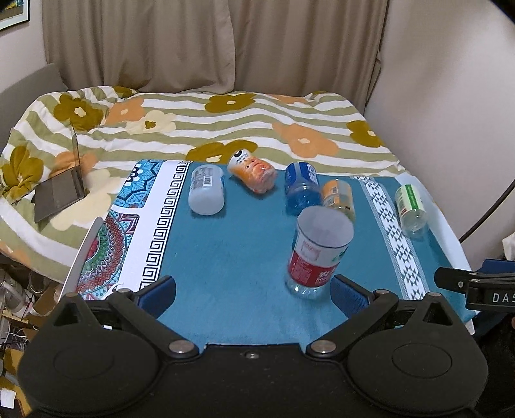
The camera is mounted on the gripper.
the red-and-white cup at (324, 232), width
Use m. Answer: 0.059 meters
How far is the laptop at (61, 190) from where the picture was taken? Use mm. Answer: 648 millimeters
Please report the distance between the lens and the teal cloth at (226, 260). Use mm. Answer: 363 millimeters
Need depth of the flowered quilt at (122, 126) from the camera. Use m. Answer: 0.962 meters
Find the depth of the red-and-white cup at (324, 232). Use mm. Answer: 247 millimeters
